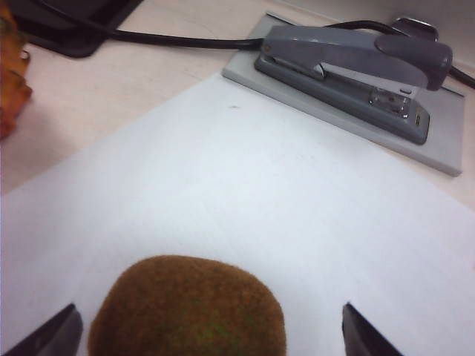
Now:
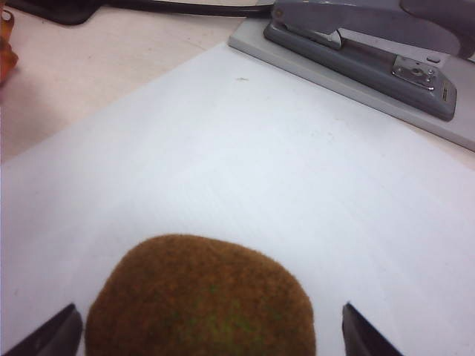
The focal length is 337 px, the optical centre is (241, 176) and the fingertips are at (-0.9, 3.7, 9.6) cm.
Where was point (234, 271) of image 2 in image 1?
[214, 285]
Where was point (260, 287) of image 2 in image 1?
[236, 297]
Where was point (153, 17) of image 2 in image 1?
[153, 49]
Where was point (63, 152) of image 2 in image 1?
[71, 176]
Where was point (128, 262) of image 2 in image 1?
[123, 283]
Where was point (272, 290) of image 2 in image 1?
[246, 299]
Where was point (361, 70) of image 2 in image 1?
[342, 99]
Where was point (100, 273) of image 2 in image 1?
[99, 291]
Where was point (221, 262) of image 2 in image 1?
[203, 278]
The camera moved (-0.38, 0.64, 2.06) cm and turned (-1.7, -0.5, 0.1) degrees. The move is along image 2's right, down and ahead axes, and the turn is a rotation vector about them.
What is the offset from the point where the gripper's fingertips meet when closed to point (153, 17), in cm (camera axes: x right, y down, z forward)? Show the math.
In image 1: (153, 49)
Lens distortion: small
With the camera's turn undone = (153, 49) rotated by (1.7, 0.5, -0.1) degrees = (155, 38)
Parallax in y = 38 - 17 = 21 px
Pixels from centre = 38 - 176 = -138 px
Depth = (focal length * move down - pixels from centre * move ahead) / parallax = (337 * 0.64 - (-138) * 2.06) / 21 = (215.68 - (-284.28)) / 21 = 499.96 / 21 = 23.8 cm
Right of the camera = (x - centre x) * depth / focal length = (153 - 241) * 23.8 / 337 = -6.2 cm
Down from the camera = (y - centre y) * depth / focal length = (17 - 176) * 23.8 / 337 = -11.2 cm
Offset = (right, down, depth) - fingertips = (-6.2, -11.2, 23.8) - (-0.9, 3.7, 9.6) = (-5.3, -14.9, 14.2) cm
Would closing now pinch that exact spot? no
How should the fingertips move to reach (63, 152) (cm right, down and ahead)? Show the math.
In image 1: (71, 176)
Lens distortion: small
With the camera's turn undone = (71, 176) rotated by (1.7, 0.5, -0.1) degrees = (75, 166)
Parallax in y = 166 - 152 = 14 px
Pixels from centre = 166 - 176 = -10 px
Depth = (focal length * move down - pixels from centre * move ahead) / parallax = (337 * 0.64 - (-10) * 2.06) / 14 = (215.68 - (-20.6)) / 14 = 236.28 / 14 = 16.9 cm
Right of the camera = (x - centre x) * depth / focal length = (63 - 241) * 16.9 / 337 = -8.9 cm
Down from the camera = (y - centre y) * depth / focal length = (152 - 176) * 16.9 / 337 = -1.2 cm
Offset = (right, down, depth) - fingertips = (-8.9, -1.2, 16.9) - (-0.9, 3.7, 9.6) = (-8.0, -4.9, 7.3) cm
Would closing now pinch that exact spot? no
